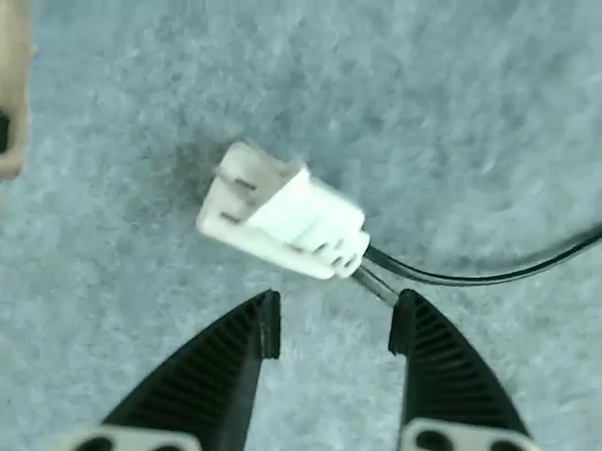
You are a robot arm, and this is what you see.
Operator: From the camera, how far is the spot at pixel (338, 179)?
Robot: Approximately 0.154 metres.
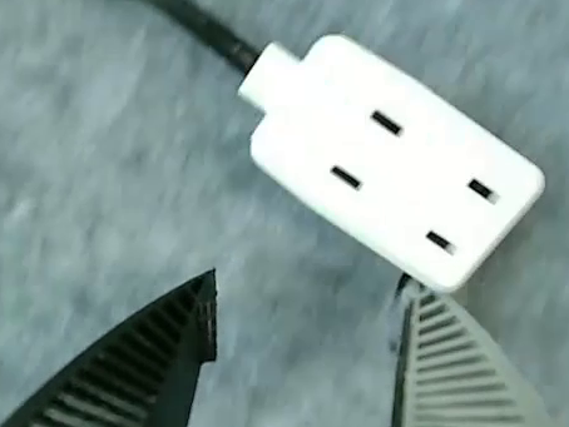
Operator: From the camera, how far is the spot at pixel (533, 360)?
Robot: Approximately 0.135 metres.
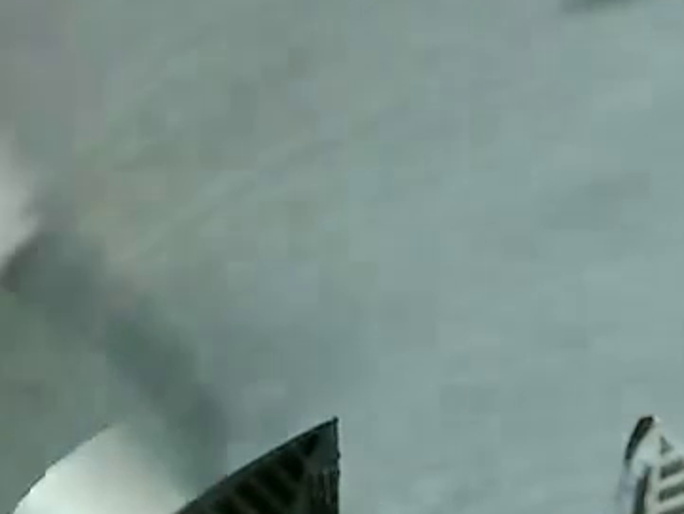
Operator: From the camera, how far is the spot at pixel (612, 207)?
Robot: Approximately 0.191 metres.
